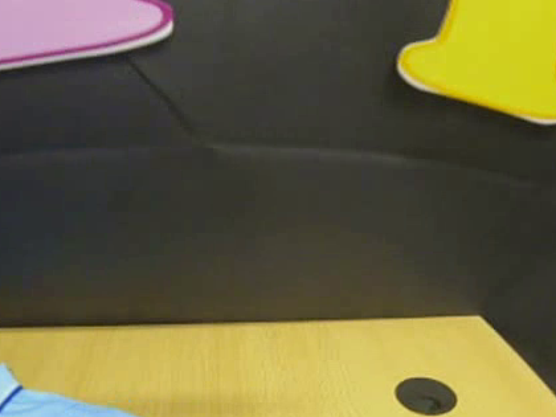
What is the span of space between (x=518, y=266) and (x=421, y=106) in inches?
10.74

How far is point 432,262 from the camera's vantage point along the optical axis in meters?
0.412

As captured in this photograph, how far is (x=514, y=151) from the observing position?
0.334m

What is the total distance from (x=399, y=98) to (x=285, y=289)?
0.806ft

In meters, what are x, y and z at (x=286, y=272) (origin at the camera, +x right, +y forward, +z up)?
(0.008, 0.391, -0.071)

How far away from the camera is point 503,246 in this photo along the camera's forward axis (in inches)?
16.04

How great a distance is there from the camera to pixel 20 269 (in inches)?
13.15

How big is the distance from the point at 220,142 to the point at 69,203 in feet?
0.448

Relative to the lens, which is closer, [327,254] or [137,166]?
[137,166]

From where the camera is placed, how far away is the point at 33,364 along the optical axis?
0.327 m

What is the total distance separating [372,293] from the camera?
0.427 m

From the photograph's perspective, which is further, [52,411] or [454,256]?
[454,256]

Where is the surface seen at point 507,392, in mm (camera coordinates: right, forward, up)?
(250, 323, -187)

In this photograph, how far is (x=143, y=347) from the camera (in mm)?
371

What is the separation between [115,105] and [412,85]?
221 mm

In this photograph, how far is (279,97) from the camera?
288 mm

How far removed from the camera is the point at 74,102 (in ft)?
0.844

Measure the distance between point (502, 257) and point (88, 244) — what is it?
1.454ft

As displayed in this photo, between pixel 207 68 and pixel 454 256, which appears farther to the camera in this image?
pixel 454 256

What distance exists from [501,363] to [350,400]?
209 millimetres

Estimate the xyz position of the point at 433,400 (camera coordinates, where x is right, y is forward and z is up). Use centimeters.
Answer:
(15.2, 31.1, -18.7)
